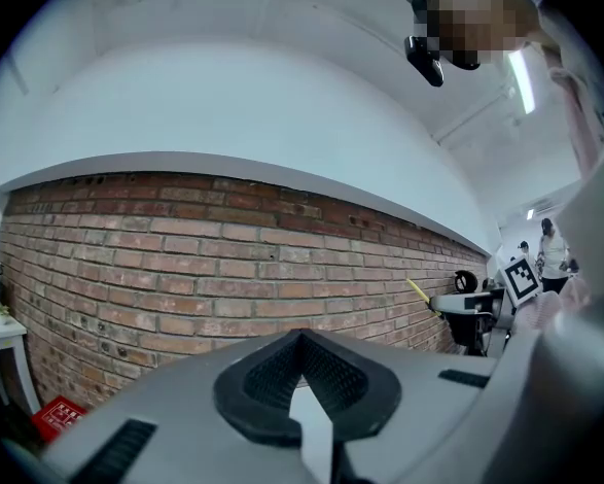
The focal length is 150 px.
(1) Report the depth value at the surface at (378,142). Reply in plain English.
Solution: The surface at (378,142) appears at a camera distance of 686 millimeters.
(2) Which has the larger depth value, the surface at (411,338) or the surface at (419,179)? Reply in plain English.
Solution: Of the two, the surface at (411,338) and the surface at (419,179), the farther is the surface at (419,179).
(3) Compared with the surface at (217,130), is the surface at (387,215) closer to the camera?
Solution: no
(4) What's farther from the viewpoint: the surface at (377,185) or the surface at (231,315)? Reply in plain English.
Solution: Of the surface at (377,185) and the surface at (231,315), the one sitting further away is the surface at (377,185).
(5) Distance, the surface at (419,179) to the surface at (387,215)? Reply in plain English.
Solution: The distance from the surface at (419,179) to the surface at (387,215) is 338 millimeters.
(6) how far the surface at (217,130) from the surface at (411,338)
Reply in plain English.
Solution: The distance of the surface at (217,130) from the surface at (411,338) is about 1179 millimeters.
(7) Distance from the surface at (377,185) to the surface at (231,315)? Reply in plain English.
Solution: The actual distance between the surface at (231,315) and the surface at (377,185) is close to 682 millimeters.
